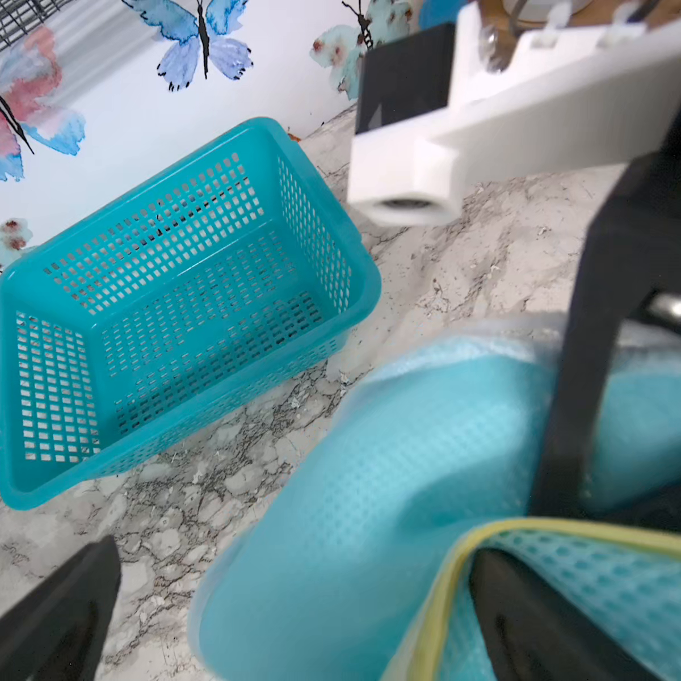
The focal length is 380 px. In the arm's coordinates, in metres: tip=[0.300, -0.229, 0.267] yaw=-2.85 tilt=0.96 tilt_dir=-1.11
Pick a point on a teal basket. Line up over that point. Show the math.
Teal basket: at (213, 282)
Going straight down, the gripper lands at: (365, 557)
Error right in the image: about -0.161 m
Error up in the image: about 0.282 m
Image right, in the arm's axes = (cos(yaw), sin(yaw)) = (cos(-2.85), sin(-2.85)) = (-0.958, -0.287)
Image up, in the arm's axes = (-sin(yaw), cos(yaw)) = (0.287, -0.958)
Move = error right * image right + error up * image up = -0.161 * (-0.958, -0.287) + 0.282 * (0.287, -0.958) = (0.235, -0.224) m
Target = tip + move = (0.300, -0.229) + (0.235, -0.224) = (0.535, -0.453) m
Distance to move = sqrt(0.235^2 + (-0.224)^2) = 0.325 m
Lined up before the move (within 0.02 m)? 0.325 >= 0.02, so no
